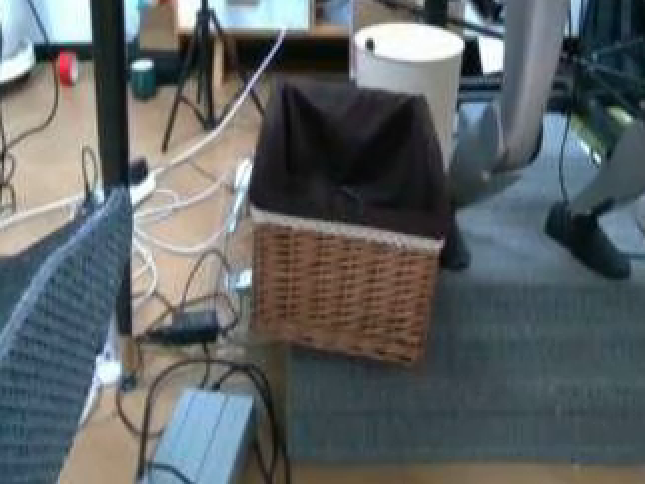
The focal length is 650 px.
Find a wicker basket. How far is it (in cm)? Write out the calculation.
Location: (344, 289)
Edge pixels: (255, 272), (430, 303)
Size in pixels = sqrt((430 - 255)^2 + (303 - 272)^2) = 178 px
Real size ≈ 28.7 cm
Depth = focal length * real size / size in pixels = 650 * 28.7 / 178 = 104.8 cm
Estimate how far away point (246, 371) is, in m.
1.246
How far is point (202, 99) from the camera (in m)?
2.232
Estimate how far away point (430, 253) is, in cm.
102.0
